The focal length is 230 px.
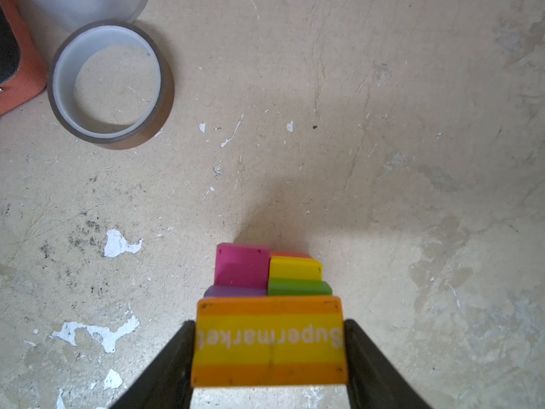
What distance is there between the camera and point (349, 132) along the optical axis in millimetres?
188

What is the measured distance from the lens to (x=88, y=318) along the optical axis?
0.18 meters

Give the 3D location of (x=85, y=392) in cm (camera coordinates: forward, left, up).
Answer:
(17.5, 14.5, -13.6)

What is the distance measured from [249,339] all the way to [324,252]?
10.9 centimetres

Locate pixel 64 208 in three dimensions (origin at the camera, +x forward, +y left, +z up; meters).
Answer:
(0.183, 0.169, -0.003)

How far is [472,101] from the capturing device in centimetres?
19.0

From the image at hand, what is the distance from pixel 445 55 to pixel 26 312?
39.0 cm

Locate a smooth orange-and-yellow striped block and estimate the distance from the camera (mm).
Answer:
(268, 348), 86 mm

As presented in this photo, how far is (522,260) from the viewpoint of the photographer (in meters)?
0.18

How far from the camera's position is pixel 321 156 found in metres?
0.19

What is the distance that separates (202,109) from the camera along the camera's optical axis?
0.616ft

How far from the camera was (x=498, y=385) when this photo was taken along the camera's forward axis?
7.05 inches

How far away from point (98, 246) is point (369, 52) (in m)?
0.27

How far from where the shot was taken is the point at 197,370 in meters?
0.08

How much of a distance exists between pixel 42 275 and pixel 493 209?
1.188 ft
